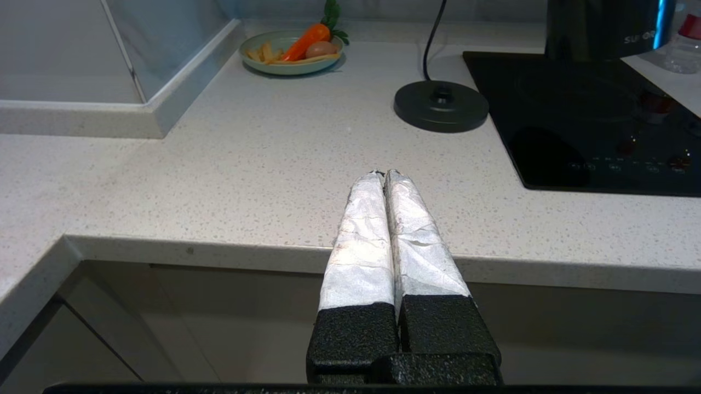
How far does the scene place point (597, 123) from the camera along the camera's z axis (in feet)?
1.67

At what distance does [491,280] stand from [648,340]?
0.806 feet

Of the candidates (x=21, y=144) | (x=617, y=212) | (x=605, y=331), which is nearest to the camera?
(x=617, y=212)

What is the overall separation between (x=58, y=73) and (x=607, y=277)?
65.1 cm

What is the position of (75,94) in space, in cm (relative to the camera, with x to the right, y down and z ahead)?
(-34.8, -13.5, 45.4)

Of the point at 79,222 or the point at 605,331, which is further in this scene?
the point at 605,331

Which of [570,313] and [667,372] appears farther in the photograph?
[667,372]

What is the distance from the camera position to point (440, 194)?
40.3 centimetres

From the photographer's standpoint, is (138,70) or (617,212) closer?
(617,212)

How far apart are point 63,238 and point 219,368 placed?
0.33 meters

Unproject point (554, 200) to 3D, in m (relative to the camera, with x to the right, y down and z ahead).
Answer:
(0.227, -0.001, 0.396)

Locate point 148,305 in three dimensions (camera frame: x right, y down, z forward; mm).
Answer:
(-259, 134, 461)

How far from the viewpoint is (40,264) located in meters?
0.33

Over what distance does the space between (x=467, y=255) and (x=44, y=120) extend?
0.55m

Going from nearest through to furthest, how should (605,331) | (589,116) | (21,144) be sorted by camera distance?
(605,331), (21,144), (589,116)

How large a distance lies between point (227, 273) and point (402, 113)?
32.2 cm

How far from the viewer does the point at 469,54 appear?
707 mm

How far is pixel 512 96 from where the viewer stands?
0.57 meters

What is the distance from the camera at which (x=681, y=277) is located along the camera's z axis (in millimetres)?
334

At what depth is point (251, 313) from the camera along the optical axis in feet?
1.49

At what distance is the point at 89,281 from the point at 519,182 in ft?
1.65

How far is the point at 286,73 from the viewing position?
2.036ft

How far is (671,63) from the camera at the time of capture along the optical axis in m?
0.66
